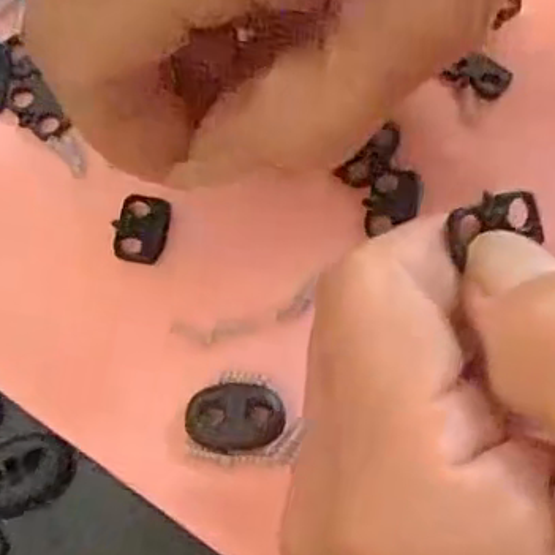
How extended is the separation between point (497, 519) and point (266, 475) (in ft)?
0.263

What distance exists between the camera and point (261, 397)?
0.656ft

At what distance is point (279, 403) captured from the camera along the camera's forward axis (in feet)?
0.658

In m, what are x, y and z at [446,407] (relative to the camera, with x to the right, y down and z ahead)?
(0.025, 0.019, 0.131)

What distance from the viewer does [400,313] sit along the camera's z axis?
13.8cm

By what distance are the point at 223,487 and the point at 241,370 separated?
0.089 feet

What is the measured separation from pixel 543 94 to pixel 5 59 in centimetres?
13.7

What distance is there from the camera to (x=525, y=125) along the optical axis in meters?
0.221

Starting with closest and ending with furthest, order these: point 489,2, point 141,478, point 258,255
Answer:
point 489,2 < point 141,478 < point 258,255

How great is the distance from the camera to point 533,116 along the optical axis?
0.729 feet

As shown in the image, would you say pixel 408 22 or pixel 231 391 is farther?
pixel 231 391

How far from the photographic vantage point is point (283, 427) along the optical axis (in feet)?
0.655

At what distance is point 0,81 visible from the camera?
22.5cm

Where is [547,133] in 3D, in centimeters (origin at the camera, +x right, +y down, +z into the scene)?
(6.7, -3.6, 22.0)

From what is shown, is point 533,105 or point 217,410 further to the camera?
point 533,105

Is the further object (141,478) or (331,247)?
(331,247)

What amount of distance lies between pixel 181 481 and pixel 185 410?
0.016 metres

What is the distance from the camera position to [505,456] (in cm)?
12.8

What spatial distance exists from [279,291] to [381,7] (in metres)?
0.079

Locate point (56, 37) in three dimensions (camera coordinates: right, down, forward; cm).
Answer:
(-3.9, -4.2, 15.7)

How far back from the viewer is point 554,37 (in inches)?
9.05

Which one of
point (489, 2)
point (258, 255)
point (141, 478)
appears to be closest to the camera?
point (489, 2)

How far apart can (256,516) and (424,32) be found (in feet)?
0.346
